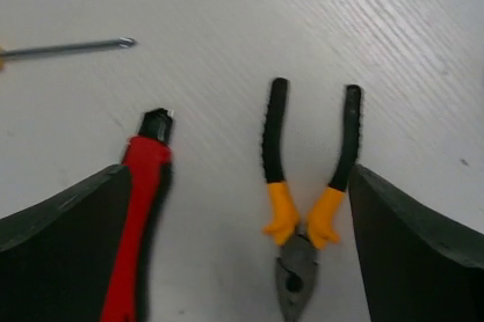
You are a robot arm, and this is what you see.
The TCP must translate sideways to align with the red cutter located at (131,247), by 2.8 inches left.
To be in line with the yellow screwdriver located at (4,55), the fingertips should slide 6.4 inches left.
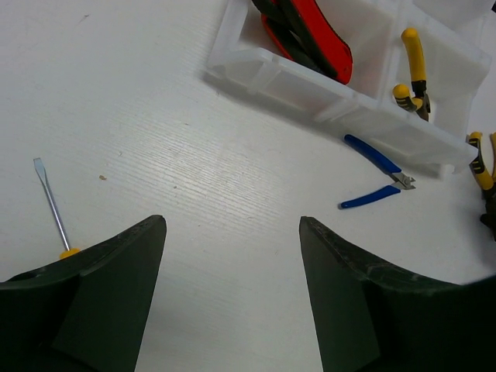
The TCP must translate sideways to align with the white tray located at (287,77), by 1.9 inches right.
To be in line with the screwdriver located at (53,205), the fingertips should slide 6.8 inches left.
